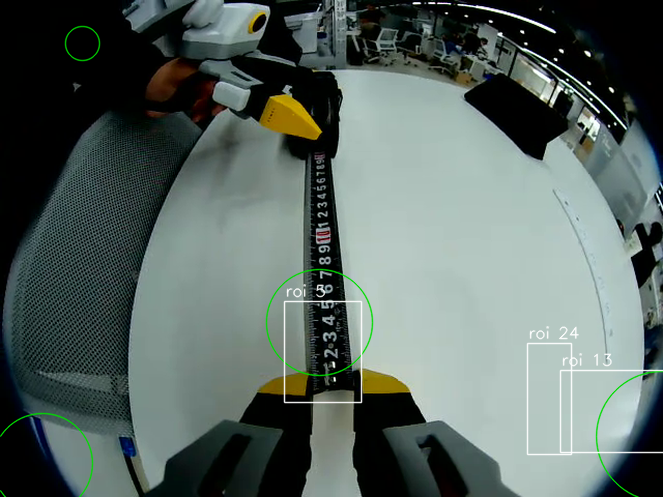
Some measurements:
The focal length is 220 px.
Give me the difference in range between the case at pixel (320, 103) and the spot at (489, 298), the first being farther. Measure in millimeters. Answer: around 32 mm
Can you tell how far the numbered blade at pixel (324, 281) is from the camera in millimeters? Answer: around 127 mm
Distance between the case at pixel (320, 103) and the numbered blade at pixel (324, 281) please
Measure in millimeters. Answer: around 170 mm
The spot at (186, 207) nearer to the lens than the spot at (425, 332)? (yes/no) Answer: no
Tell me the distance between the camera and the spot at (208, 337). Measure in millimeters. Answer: around 134 mm
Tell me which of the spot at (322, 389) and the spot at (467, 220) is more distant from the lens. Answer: the spot at (467, 220)
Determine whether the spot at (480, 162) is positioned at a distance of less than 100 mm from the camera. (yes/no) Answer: no
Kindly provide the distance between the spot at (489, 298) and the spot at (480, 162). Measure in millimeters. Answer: around 173 mm
